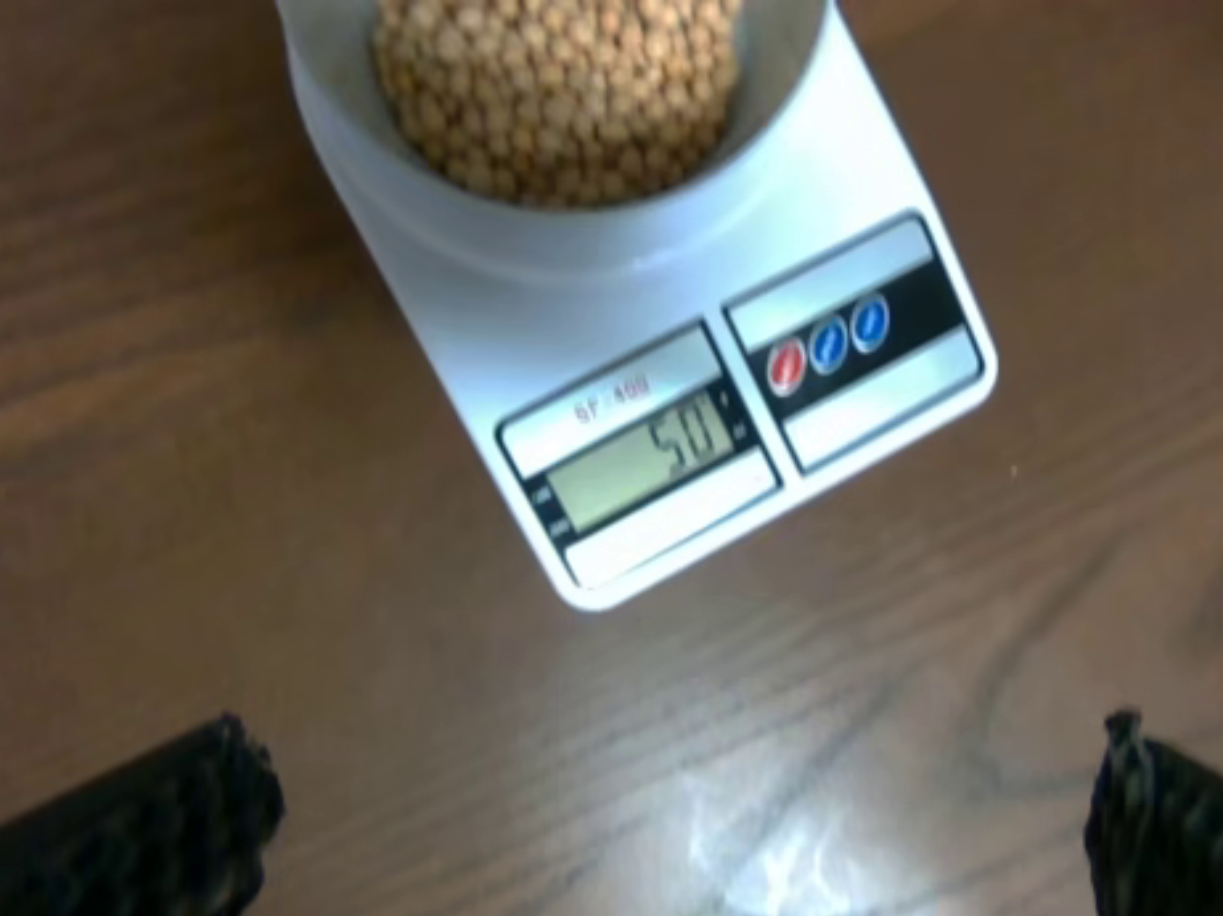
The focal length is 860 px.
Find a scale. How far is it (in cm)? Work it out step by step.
Position in the image: (702, 342)
Opposite edges: (412, 323), (870, 74)
Apparent size = √((870 − 412)² + (323 − 74)²) = 521 px
Real size ≈ 15.1 cm
Depth = focal length × real size ÷ apparent size = 860 × 15.1 ÷ 521 = 24.9 cm
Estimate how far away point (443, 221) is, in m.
0.202
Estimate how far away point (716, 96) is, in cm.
22.3
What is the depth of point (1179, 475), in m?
0.291
